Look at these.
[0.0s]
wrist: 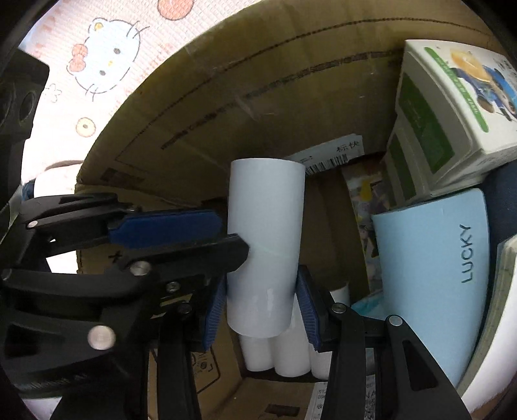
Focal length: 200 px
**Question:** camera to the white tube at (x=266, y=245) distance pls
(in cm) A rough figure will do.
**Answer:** About 9 cm

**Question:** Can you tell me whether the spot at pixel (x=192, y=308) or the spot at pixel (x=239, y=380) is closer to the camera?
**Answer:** The spot at pixel (x=192, y=308)

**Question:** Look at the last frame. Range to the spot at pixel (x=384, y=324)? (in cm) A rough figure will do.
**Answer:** About 6 cm

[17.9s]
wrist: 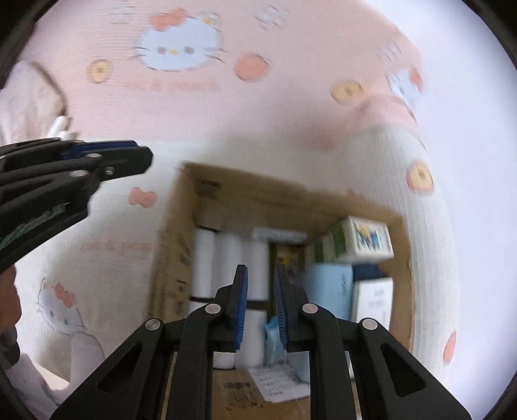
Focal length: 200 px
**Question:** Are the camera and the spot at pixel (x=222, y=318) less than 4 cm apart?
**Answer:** No

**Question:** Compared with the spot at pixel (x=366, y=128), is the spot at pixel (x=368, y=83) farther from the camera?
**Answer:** No

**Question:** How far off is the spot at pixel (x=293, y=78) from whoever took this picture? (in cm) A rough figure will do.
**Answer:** About 30 cm

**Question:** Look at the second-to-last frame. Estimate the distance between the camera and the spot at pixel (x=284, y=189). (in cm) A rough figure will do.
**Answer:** About 9 cm

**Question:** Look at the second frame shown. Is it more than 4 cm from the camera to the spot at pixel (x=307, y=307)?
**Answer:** Yes

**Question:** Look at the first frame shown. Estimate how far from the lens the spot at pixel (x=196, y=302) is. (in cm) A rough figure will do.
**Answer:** About 8 cm

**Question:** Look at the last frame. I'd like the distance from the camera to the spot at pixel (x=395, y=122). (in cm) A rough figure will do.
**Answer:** About 29 cm

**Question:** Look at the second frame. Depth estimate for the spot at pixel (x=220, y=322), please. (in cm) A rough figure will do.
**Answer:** About 8 cm

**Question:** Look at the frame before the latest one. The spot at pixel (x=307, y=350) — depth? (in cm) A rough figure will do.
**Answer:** About 17 cm

